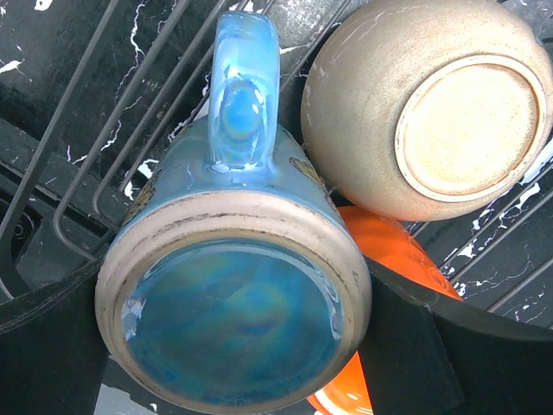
Operator: Which lateral side of the tan bowl at pixel <431, 91>, as seen in the photo, are the fingertips on? Return JSON.
Robot: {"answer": "left"}
Operator: How should the gripper move sideways to get away from the orange mug at pixel <385, 242>: to the left or to the right? Return JSON.
Robot: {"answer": "left"}
Operator: Imagine the robot picked up the blue butterfly mug at pixel <232, 297> and placed it at the orange mug at pixel <385, 242>. Would it have moved the object closer to the camera or farther from the camera? Return JSON.
Robot: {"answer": "farther"}
Operator: To get the tan bowl at pixel <431, 91> over to the blue butterfly mug at pixel <232, 297>, would it have to go right or left in the image? Return JSON.
Robot: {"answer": "left"}
Operator: is the tan bowl at pixel <431, 91> down or up from the orange mug at pixel <385, 242> in the photo? one word answer
Return JSON.
Robot: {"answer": "up"}
Operator: When the tan bowl at pixel <431, 91> is moved to the blue butterfly mug at pixel <232, 297>, is the motion up or down in the image? Return JSON.
Robot: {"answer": "down"}
